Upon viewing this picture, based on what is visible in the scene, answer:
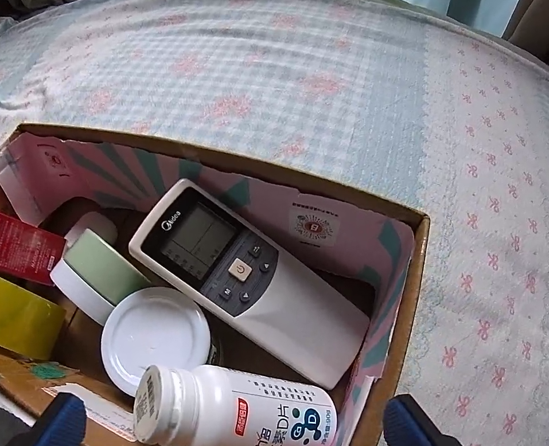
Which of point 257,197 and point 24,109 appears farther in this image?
point 24,109

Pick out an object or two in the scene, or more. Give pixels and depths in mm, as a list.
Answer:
- white pill bottle (238, 417): 152 mm

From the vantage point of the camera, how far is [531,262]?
27.5 centimetres

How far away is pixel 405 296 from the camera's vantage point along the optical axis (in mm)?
161

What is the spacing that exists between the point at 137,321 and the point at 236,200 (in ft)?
0.33

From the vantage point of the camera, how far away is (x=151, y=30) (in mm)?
498

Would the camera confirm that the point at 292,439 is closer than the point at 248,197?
Yes

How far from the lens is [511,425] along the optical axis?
203 mm

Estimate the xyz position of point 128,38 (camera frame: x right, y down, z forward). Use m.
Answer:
(-0.225, -0.322, 0.495)

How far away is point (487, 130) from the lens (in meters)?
0.36

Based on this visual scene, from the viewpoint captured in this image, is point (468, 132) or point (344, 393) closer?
point (344, 393)

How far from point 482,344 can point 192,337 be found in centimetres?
22.8

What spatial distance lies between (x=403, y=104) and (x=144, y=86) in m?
0.32

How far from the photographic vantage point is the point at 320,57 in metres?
0.42

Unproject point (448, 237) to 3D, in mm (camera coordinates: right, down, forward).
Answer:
(156, 6, 289)

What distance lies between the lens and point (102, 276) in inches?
8.25

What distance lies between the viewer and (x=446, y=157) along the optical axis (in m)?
0.34

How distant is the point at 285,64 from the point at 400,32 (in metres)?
0.21
